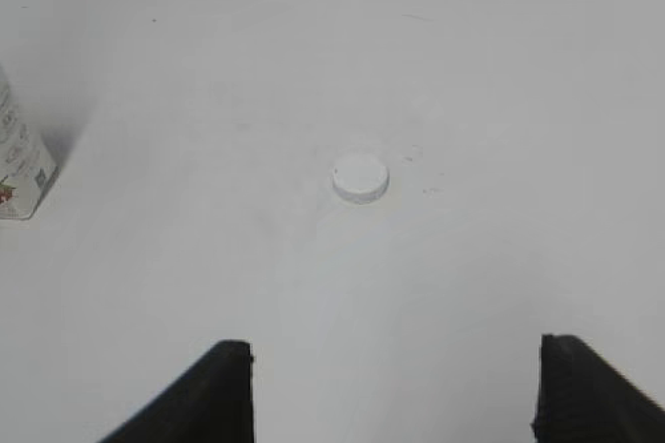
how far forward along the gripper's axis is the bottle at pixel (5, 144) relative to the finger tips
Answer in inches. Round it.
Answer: 11 in
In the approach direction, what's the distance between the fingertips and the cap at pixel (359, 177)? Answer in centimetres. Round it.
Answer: 34 cm
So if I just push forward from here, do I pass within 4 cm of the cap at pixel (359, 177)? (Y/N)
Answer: N
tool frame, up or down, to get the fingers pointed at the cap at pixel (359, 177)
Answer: down
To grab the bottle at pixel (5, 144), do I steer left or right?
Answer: left
